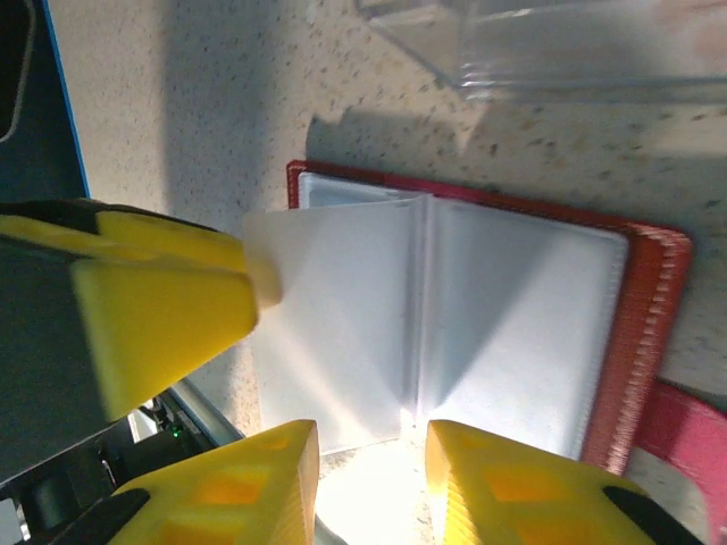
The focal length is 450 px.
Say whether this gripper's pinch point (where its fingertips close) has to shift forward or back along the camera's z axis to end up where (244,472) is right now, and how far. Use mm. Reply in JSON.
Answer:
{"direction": "back", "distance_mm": 23}

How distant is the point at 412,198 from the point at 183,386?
373mm

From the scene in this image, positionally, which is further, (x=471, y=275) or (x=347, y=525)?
(x=347, y=525)

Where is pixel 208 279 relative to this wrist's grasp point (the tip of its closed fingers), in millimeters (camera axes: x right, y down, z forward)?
(-38, -34, 10)

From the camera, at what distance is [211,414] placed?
397mm

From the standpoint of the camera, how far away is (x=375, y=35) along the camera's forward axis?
6.15 inches

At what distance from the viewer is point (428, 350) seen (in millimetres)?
163

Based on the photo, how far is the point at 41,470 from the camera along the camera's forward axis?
360 mm

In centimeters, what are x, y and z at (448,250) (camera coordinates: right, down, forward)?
(2.7, -0.9, 14.6)

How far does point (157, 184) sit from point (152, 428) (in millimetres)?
341

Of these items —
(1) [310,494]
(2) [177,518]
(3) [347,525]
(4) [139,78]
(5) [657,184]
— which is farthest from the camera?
(4) [139,78]

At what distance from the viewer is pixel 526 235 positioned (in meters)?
0.12

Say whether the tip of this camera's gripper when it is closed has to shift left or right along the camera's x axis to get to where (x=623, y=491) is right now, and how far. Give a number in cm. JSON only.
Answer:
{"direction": "right", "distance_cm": 3.5}

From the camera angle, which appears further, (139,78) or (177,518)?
(139,78)

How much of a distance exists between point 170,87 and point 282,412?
0.24 meters

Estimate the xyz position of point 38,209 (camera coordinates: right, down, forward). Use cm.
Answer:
(-10.2, -2.1, 13.8)

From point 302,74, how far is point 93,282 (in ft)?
0.45

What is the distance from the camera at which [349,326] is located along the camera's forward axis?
0.495 ft

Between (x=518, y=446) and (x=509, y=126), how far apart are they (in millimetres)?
91

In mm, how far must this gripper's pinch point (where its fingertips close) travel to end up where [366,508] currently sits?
174

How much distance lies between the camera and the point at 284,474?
0.221 feet

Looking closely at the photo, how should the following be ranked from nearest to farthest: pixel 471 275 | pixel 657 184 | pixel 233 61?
1. pixel 657 184
2. pixel 471 275
3. pixel 233 61

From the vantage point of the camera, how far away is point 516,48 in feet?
0.40

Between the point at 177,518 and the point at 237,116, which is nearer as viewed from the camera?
the point at 177,518

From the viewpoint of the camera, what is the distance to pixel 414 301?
163mm

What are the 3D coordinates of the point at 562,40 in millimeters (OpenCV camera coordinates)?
(50, -60, 112)

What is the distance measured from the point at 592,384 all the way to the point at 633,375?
0.01 m
